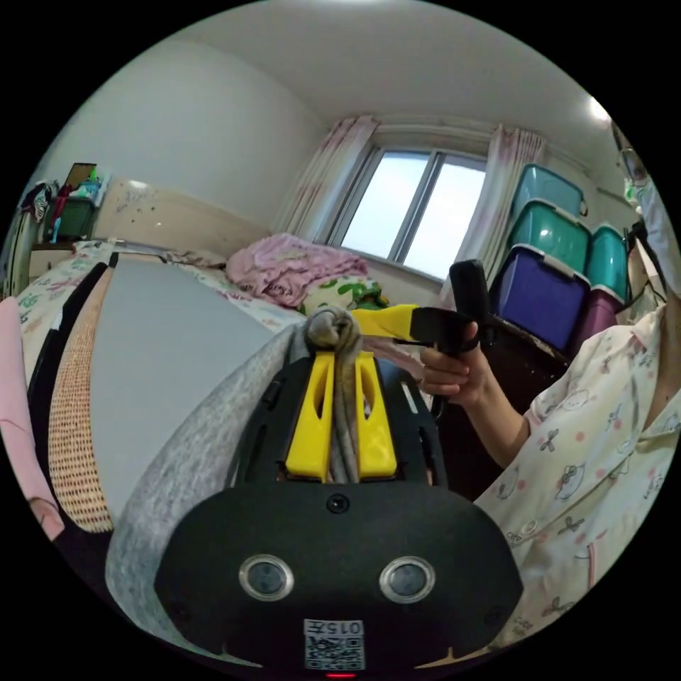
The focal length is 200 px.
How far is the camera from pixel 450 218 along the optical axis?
1615 mm

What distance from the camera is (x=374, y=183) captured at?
79.78 inches

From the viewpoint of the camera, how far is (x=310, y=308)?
3.830ft

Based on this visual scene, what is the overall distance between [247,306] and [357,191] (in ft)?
7.61

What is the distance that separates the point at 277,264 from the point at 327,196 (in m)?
1.38

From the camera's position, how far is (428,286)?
160.1 cm

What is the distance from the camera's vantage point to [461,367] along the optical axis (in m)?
0.22

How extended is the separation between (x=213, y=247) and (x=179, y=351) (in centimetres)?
231.5

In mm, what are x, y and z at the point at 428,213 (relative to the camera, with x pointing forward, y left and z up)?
(1727, -914, 1417)

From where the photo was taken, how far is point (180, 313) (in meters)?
0.43

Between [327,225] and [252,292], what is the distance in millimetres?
1622

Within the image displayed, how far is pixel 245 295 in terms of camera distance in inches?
40.50

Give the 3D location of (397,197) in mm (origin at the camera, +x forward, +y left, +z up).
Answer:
(1882, -636, 1736)

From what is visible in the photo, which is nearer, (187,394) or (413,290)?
(187,394)

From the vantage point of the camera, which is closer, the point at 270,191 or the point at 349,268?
the point at 349,268

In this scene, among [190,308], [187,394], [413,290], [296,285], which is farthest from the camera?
[413,290]

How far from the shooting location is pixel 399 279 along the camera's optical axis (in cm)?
172.4

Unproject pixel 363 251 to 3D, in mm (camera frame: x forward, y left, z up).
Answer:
(2132, -238, 1099)

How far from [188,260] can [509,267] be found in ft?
7.52

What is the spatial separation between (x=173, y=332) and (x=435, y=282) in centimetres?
178.3

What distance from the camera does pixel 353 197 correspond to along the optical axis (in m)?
2.14

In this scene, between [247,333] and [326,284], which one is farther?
[326,284]

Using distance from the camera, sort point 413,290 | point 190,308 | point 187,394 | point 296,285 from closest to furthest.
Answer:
point 187,394, point 190,308, point 296,285, point 413,290
